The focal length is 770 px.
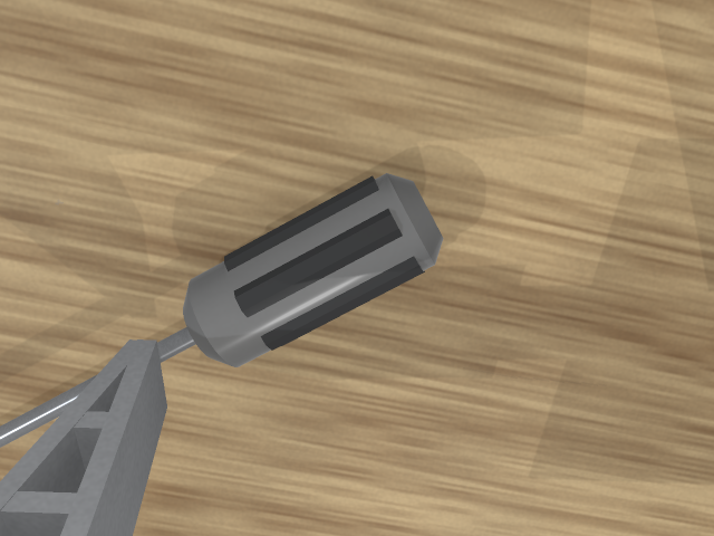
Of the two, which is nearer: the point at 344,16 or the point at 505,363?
the point at 344,16

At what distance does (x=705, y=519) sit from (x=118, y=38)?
0.14 metres

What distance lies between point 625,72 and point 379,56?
3.9 cm

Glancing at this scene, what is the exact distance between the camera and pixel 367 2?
0.380 feet

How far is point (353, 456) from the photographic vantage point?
0.14 m

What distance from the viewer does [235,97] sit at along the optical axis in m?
0.12

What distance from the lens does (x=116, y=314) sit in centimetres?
13.0

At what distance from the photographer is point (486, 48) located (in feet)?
0.39

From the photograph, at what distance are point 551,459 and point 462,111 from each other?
68mm

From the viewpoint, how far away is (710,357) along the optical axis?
14.0 cm

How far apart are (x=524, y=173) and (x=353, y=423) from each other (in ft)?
0.18

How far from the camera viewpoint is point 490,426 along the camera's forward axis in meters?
0.14

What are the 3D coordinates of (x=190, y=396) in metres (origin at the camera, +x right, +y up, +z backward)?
(-0.030, -0.023, -0.136)

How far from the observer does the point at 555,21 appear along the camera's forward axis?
0.12 metres

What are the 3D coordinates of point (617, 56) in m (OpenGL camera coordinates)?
(0.041, 0.033, -0.121)
